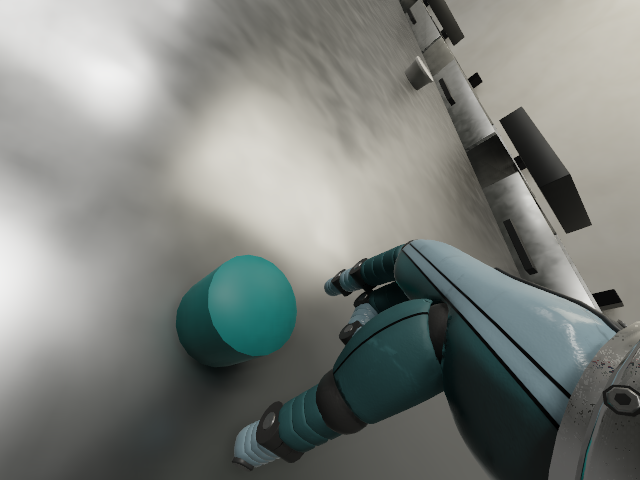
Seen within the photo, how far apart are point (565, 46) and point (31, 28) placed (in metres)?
3.730

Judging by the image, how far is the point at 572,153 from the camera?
2.154 m

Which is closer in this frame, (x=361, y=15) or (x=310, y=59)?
(x=310, y=59)

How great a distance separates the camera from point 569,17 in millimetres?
2621

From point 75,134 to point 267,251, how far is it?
12.9cm

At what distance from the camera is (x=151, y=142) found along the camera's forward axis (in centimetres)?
18.3

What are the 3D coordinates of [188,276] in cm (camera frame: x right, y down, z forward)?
(-7.6, 2.1, 16.3)

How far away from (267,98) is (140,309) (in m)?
0.250

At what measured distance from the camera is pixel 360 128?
465mm

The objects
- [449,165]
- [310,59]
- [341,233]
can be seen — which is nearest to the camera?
[341,233]

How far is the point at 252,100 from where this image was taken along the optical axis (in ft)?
0.925

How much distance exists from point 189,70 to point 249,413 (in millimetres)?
261

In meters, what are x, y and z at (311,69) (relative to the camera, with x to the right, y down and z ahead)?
(-0.013, -0.256, 0.423)

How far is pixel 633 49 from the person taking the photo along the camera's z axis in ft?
6.980

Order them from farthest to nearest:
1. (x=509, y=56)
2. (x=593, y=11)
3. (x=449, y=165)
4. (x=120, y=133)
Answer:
(x=509, y=56)
(x=593, y=11)
(x=449, y=165)
(x=120, y=133)

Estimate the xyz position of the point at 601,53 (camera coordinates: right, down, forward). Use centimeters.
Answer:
(228.2, -151.2, 228.6)

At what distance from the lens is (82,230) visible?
0.448 ft

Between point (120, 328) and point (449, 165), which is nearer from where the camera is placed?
point (120, 328)

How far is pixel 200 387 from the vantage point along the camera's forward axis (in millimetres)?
144

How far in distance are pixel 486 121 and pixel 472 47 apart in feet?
8.376

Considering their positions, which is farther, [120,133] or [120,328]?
[120,133]

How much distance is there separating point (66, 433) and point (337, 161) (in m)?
0.326

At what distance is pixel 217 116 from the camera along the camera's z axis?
23.7cm
